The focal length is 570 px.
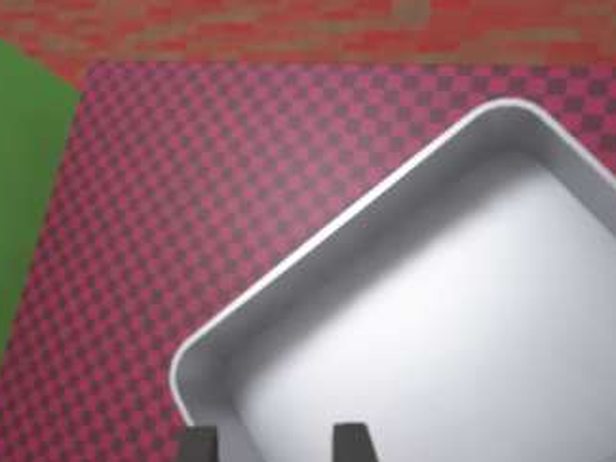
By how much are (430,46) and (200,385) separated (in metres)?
0.944

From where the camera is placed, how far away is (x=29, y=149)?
663 mm

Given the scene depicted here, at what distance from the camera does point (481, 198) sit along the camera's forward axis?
408mm

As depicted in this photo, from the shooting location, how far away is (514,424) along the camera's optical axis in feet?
1.194

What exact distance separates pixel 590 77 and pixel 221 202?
288mm

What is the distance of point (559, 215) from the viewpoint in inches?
15.26

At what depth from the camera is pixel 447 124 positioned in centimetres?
43.4

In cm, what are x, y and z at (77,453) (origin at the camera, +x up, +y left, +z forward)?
(-19.2, 19.9, 47.4)

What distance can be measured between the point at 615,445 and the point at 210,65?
1.411ft

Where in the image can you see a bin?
(466,360)

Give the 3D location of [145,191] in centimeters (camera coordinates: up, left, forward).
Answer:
(3.6, 14.9, 51.9)

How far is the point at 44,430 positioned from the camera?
0.492m

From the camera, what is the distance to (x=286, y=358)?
428mm

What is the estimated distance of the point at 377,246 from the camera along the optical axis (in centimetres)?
42.6
